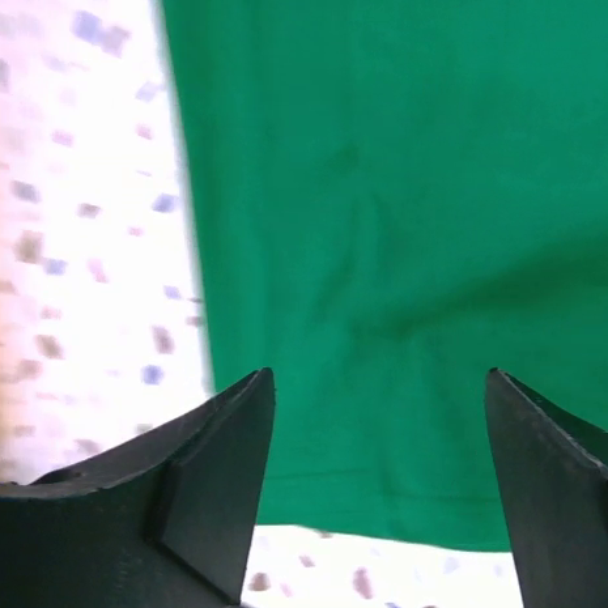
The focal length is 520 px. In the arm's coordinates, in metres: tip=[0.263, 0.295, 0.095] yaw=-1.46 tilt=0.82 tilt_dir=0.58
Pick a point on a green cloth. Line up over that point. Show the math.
Green cloth: at (422, 179)
Spot straight below the gripper: (461, 336)
Error right in the image ≈ -0.017 m
Error up in the image ≈ 0.065 m
Image right, in the arm's axes = (cos(yaw), sin(yaw)) = (cos(-1.46), sin(-1.46)) = (0.111, -0.994)
Image up, in the arm's axes = (-sin(yaw), cos(yaw)) = (0.994, 0.111)
Move = error right × image right + error up × image up = -0.017 × (0.111, -0.994) + 0.065 × (0.994, 0.111) = (0.063, 0.024) m
New position = tip + move = (0.263, 0.295) + (0.063, 0.024) = (0.326, 0.319) m
Length of the move = √(0.063² + 0.024²) = 0.067 m
Already lined up (within 0.02 m)? 0.067 ≥ 0.02, so no
